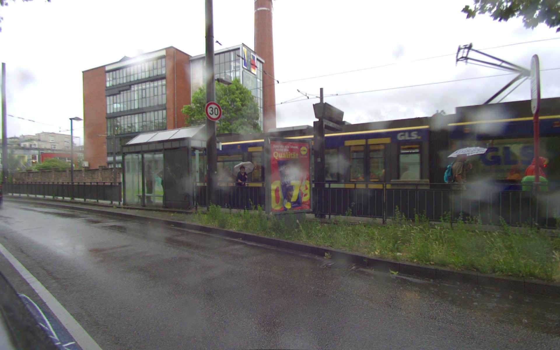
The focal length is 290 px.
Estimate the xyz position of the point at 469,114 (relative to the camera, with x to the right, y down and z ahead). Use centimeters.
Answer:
(575, -172, 865)

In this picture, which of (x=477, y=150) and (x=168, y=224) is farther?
(x=168, y=224)

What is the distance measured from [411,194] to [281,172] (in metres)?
3.12

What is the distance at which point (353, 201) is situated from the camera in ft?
24.8

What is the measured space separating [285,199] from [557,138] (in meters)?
7.27

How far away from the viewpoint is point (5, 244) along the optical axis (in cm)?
678

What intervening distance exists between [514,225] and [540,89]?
2.65 meters

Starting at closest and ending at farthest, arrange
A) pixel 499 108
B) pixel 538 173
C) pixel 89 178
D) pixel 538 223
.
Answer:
1. pixel 538 223
2. pixel 538 173
3. pixel 499 108
4. pixel 89 178

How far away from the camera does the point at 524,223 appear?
576cm

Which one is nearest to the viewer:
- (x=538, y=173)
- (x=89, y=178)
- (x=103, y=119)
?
(x=538, y=173)

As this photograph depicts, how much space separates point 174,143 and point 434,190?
28.5 ft

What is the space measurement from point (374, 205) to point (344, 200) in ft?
2.47

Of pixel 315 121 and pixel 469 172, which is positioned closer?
pixel 469 172

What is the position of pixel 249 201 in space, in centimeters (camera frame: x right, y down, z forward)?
(-83, 84, 918)

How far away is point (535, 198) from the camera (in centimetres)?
580

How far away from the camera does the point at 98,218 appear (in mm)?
12273

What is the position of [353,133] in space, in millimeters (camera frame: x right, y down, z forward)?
(2702, -1372, 10136)

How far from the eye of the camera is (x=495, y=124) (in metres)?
8.18

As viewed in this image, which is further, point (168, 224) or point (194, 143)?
point (194, 143)

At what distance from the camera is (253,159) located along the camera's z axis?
12304 mm

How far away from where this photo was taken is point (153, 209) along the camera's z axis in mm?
11347

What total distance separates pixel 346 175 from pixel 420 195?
3.54 meters

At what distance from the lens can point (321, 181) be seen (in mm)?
8070
